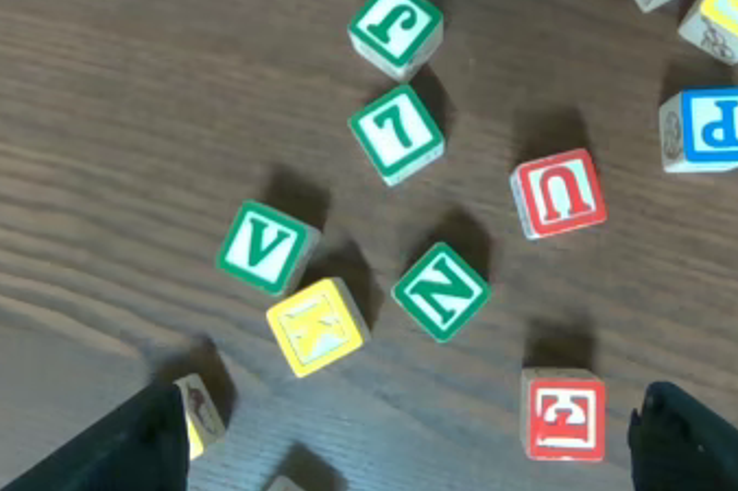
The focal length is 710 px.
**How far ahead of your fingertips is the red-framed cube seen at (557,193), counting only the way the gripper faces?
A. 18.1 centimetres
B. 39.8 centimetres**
A.

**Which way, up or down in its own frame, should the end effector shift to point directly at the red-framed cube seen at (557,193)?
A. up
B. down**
B.

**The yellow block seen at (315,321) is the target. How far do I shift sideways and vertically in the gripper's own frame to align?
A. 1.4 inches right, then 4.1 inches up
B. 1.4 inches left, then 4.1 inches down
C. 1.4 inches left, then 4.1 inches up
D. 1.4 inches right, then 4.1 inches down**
B.

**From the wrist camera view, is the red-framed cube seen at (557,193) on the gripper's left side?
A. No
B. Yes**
A.

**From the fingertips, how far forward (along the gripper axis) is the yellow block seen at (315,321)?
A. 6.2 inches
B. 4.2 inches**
A.

